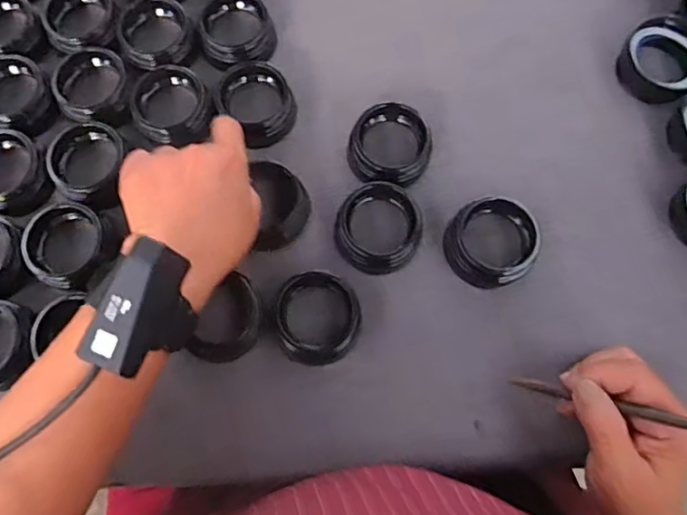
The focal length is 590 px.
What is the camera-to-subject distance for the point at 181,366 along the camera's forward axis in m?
0.457

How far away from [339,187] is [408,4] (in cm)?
43.3

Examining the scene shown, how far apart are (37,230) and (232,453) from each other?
224 mm

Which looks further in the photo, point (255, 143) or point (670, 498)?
point (255, 143)

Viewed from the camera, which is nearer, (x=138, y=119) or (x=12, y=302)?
(x=12, y=302)

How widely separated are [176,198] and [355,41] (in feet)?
1.854

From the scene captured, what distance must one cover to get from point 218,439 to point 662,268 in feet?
1.220

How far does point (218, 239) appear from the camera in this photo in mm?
381

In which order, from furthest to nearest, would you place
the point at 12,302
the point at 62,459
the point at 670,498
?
the point at 12,302
the point at 670,498
the point at 62,459

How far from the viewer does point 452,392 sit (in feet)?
1.481

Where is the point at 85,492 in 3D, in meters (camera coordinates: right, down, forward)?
(-0.144, 0.128, 0.330)

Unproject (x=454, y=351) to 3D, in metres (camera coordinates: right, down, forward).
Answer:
(0.082, 0.069, 0.458)

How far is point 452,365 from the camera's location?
1.496 ft

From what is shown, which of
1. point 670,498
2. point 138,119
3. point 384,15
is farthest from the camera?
point 384,15

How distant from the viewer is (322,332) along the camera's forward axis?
446 millimetres

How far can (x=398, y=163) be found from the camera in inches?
19.18

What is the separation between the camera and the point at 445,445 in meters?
0.446

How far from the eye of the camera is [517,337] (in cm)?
45.8

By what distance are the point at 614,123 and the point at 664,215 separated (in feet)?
0.292

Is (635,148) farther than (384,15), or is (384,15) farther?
(384,15)

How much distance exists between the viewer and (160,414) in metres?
0.452

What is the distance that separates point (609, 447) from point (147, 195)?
1.044 ft

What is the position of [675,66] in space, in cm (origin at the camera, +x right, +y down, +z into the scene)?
(28.9, -17.0, 52.2)
